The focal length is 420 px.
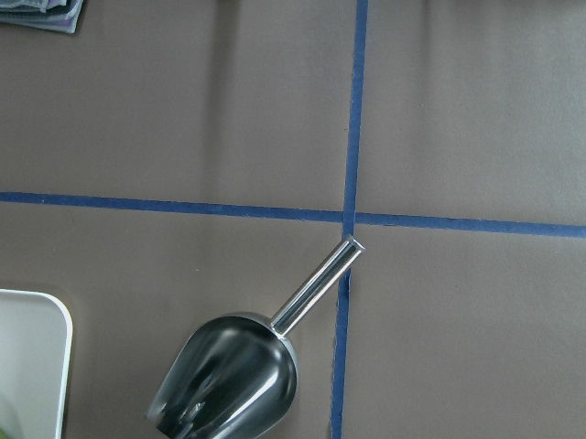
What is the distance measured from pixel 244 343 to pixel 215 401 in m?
0.06

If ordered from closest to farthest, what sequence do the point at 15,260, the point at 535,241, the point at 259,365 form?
the point at 259,365
the point at 535,241
the point at 15,260

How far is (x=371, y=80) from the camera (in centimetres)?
38.6

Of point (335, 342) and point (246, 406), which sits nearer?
point (246, 406)

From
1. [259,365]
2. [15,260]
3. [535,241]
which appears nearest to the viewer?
[259,365]

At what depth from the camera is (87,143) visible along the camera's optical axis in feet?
1.32

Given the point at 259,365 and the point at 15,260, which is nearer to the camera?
the point at 259,365

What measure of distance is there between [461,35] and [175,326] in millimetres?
369

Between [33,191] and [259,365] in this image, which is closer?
[259,365]

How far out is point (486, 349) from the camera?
0.36 m

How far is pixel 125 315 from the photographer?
1.270 feet

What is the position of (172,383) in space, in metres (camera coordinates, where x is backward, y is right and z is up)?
(-0.347, -0.100, -0.136)

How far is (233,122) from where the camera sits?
1.291ft

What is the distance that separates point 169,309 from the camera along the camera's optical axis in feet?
1.26

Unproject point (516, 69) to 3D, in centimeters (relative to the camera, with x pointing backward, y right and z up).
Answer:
(-37.7, 19.9, 13.2)

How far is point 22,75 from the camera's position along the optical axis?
41.4cm

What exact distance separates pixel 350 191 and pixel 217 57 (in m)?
0.18

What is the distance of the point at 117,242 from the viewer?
39.3 centimetres

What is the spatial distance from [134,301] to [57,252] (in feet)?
0.29

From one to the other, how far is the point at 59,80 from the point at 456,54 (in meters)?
0.38

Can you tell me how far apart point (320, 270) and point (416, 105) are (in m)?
0.18

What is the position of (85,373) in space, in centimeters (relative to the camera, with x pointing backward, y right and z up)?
(-38.5, -19.0, -14.2)

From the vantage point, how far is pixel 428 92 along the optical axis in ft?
1.25
